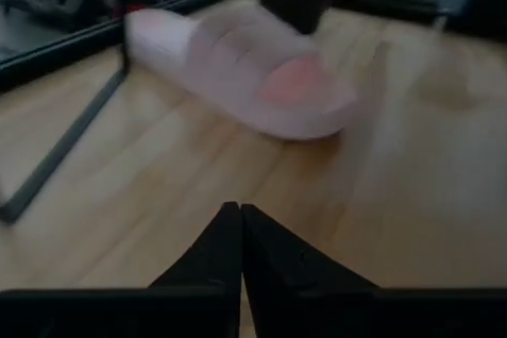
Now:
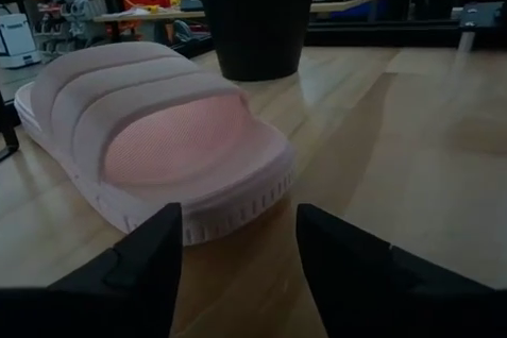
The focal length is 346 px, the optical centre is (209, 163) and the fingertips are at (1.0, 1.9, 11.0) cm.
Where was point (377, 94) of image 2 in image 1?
[379, 57]
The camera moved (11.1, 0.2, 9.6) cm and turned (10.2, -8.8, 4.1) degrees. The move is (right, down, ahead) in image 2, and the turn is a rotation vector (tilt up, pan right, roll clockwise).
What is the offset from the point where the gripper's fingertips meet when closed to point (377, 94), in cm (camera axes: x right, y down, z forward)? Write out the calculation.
Match in image 1: (379, 57)
Lens distortion: small
With the camera's turn undone = (379, 57) rotated by (-10.2, 8.8, -4.1) degrees = (435, 101)
Disparity in x = 435 - 377 = 58 px
Pixels from centre = 435 - 209 = 226 px
Depth = (focal length * move right - pixels from centre * move ahead) / disparity = (346 * 11.1 - 226 * 9.6) / 58 = (3840.6 - 2169.6) / 58 = 1671 / 58 = 28.8 cm
Right of the camera: about 14.1 cm
Down from the camera: about -5.9 cm
Offset = (right, down, depth) - fingertips = (14.1, -5.9, 28.8) - (1.0, 1.9, 11.0) = (13.1, -7.8, 17.8) cm
Between the fingers? no
